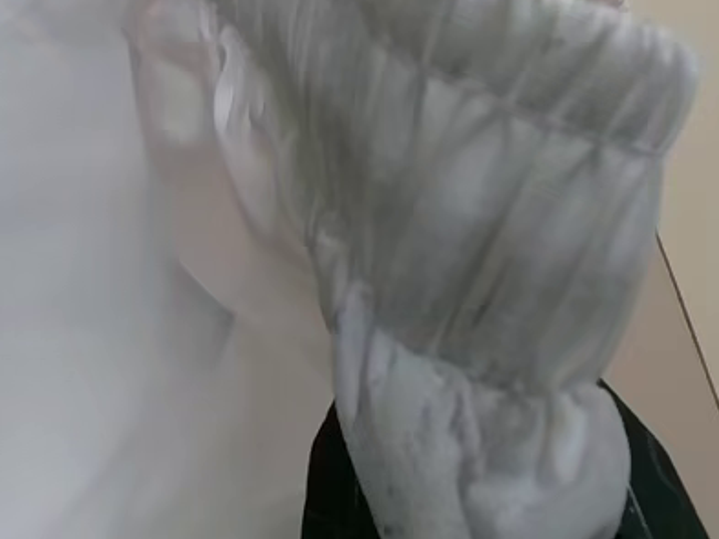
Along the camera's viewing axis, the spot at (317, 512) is 65 mm out.
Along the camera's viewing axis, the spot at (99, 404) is 200 mm out.
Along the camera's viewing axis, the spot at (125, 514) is 193 mm out.
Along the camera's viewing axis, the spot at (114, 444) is 197 mm out.
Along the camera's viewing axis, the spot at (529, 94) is 72 mm out.
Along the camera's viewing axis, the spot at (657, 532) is 61 mm out.
